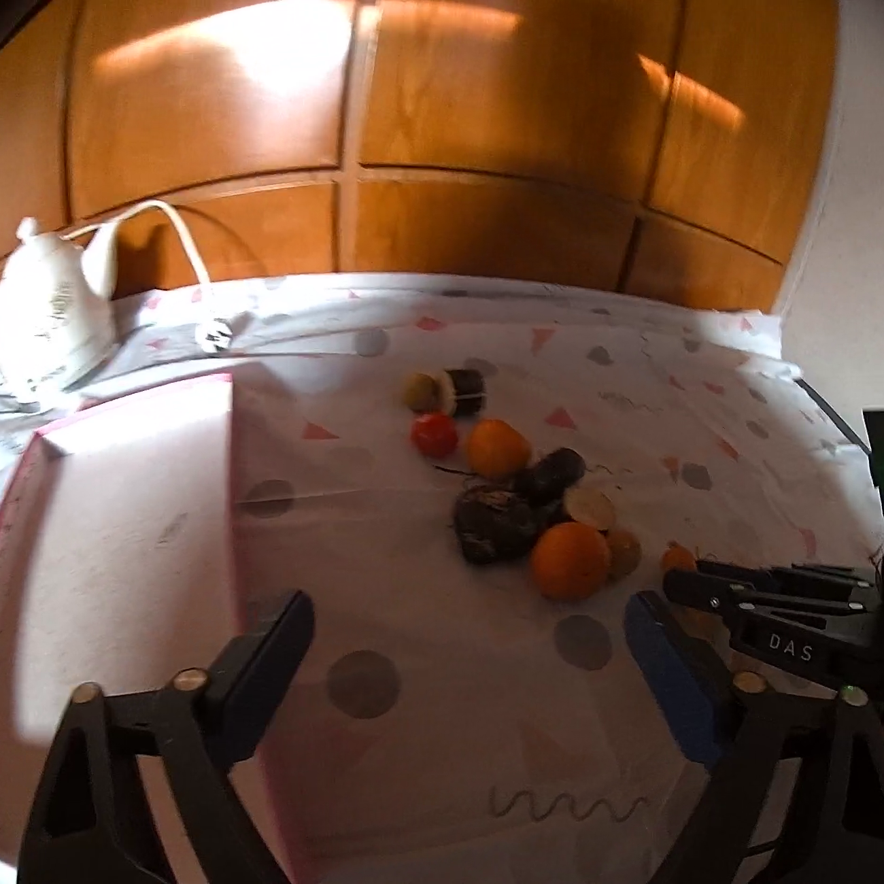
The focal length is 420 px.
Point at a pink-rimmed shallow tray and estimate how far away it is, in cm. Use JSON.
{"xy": [160, 596], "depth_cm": 16.0}
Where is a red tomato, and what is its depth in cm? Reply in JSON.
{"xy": [432, 431], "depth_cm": 26.2}
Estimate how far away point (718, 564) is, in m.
0.204
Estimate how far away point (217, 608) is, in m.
0.164
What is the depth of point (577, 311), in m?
0.489
